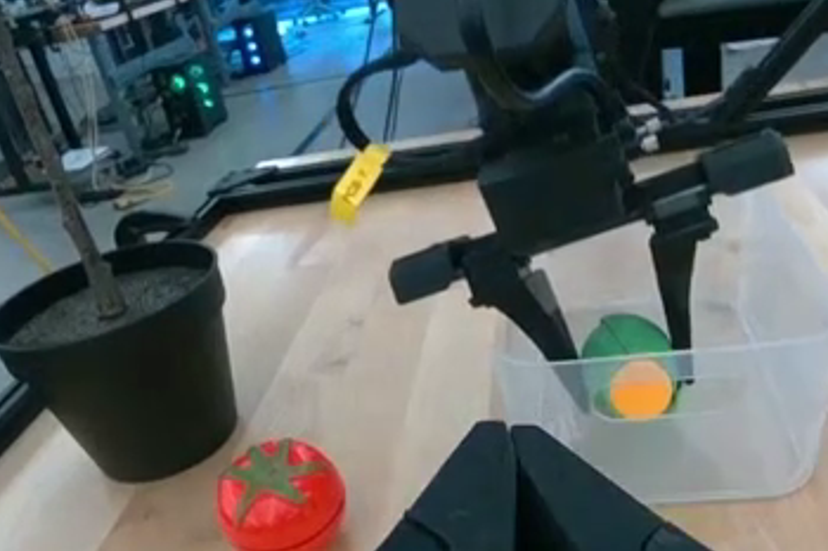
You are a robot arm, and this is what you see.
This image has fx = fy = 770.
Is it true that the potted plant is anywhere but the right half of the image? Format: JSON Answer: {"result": "yes"}
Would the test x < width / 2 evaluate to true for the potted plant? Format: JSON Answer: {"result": "yes"}
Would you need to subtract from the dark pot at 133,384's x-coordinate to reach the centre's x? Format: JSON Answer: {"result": "no"}
